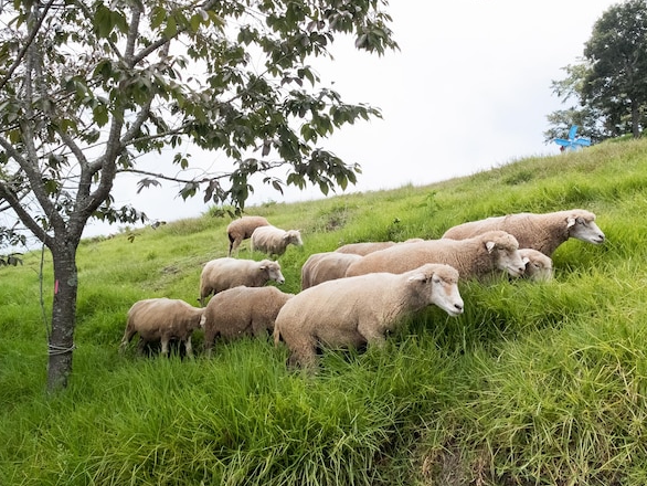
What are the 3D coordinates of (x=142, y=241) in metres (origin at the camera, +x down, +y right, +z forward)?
(-0.06, -6.33, 16.67)

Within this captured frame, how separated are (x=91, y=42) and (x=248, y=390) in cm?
369

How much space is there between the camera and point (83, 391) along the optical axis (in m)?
4.17

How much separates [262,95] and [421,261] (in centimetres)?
204

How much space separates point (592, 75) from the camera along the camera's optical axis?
28.5 metres

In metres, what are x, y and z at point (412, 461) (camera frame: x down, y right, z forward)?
(1.23, 0.50, 2.69)

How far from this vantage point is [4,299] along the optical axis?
9.82 meters

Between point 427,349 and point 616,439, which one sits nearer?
point 616,439

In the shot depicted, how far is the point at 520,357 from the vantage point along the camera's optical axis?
301 cm

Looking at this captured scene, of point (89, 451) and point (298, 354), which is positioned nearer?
point (89, 451)

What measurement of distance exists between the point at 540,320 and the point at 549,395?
922 millimetres

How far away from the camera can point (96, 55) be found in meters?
4.55

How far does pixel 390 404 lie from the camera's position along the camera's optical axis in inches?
115

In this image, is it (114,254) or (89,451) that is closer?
(89,451)

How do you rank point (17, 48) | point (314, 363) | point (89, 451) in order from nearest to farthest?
point (89, 451)
point (314, 363)
point (17, 48)

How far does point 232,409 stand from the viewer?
113 inches

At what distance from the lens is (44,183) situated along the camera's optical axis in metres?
4.76

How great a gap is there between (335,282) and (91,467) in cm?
215

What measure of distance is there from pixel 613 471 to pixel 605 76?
31.6 metres

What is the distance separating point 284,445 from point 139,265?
10451 mm

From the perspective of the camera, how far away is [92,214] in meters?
4.89

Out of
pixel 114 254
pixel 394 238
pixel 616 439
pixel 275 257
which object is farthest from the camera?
pixel 114 254

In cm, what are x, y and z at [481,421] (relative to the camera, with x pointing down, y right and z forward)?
(102, 90, 269)
